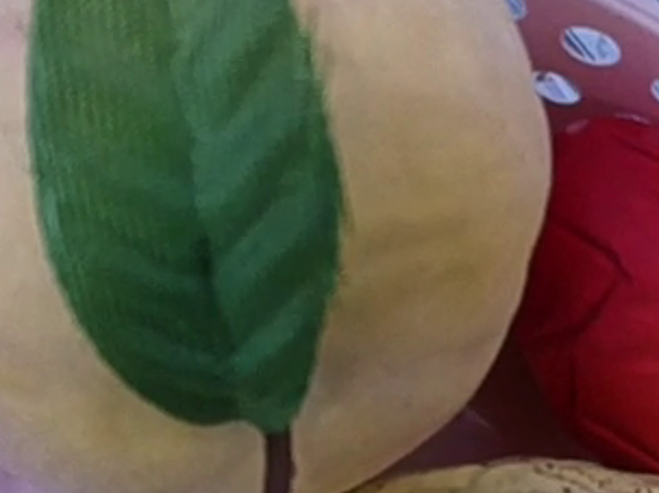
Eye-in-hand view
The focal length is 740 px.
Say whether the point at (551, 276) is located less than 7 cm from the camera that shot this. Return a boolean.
False
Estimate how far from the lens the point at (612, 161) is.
9.4 cm.
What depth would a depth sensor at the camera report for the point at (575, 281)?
9.2 cm.
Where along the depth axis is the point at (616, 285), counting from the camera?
8.9 cm.
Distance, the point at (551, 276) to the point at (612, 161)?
1.8 cm.
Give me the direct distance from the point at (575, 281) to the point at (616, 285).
0.6 cm.
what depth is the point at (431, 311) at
6.2 cm.
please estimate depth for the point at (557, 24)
9.4 cm.
